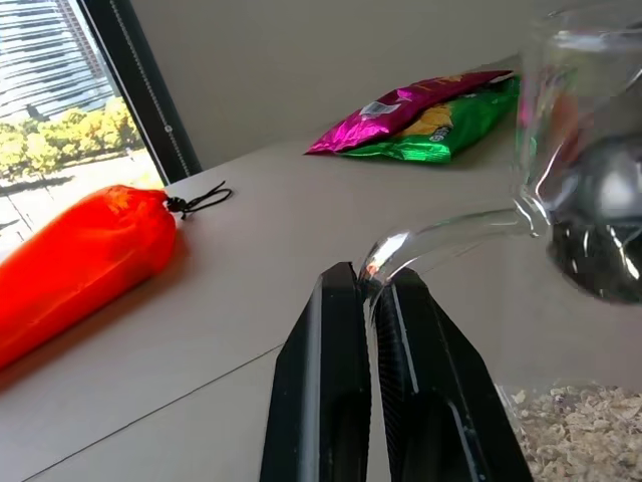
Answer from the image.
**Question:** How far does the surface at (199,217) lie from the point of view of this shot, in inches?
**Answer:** 16.2 inches

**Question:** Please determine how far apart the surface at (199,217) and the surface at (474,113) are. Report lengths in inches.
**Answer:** 11.6 inches

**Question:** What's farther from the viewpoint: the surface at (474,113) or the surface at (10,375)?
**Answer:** The surface at (474,113)

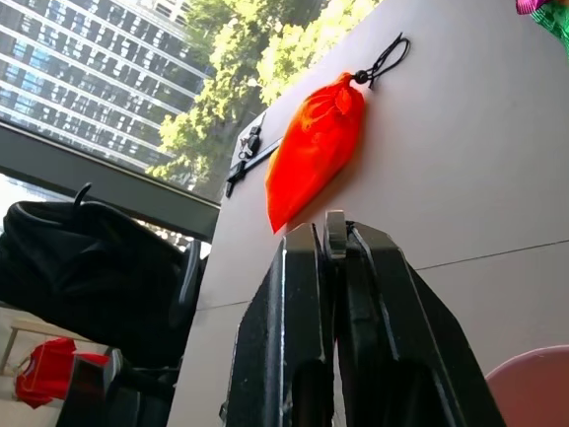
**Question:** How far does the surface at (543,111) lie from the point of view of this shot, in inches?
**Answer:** 10.5 inches

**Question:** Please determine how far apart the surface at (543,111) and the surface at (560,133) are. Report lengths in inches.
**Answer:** 1.0 inches

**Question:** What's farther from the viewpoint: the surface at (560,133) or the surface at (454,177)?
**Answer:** The surface at (454,177)

